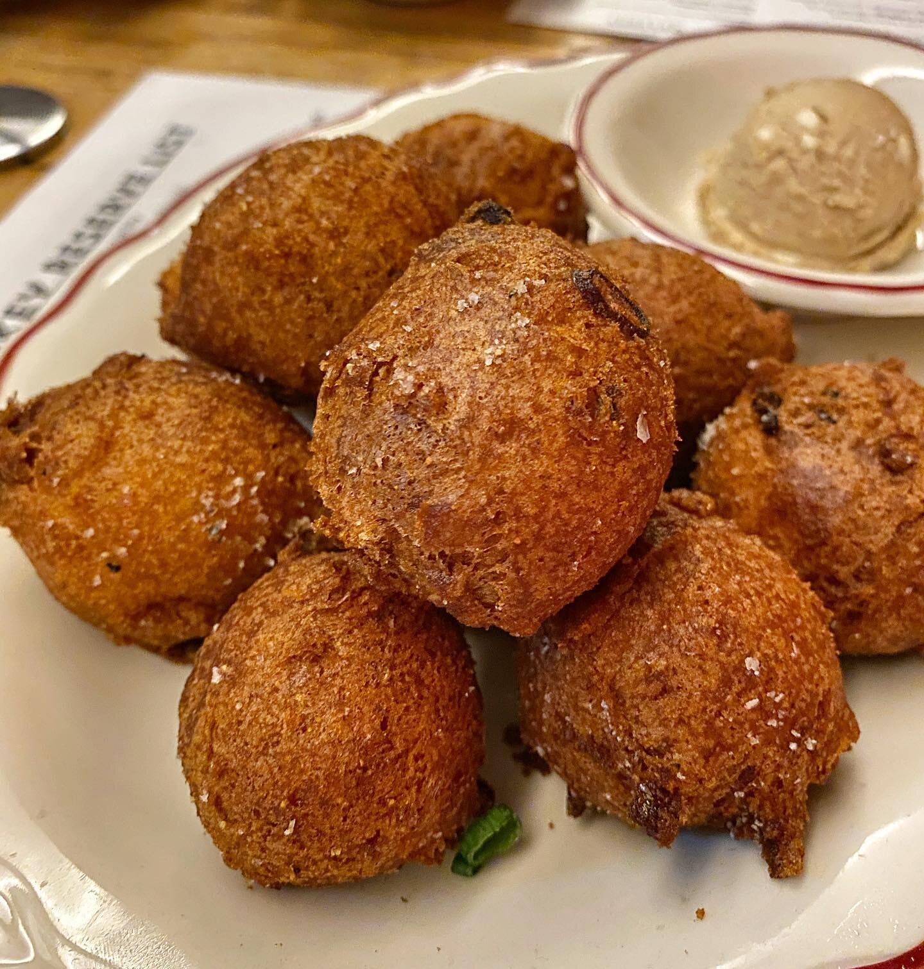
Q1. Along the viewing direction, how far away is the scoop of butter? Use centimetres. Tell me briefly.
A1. Around 26.9 centimetres.

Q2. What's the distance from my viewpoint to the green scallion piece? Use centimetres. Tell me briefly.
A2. Roughly 18.0 centimetres.

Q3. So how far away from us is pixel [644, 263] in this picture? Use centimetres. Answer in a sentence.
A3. The depth is 20.8 centimetres.

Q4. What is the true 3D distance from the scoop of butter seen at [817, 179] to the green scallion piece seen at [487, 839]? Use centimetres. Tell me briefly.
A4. Somewhere around 15.5 centimetres.

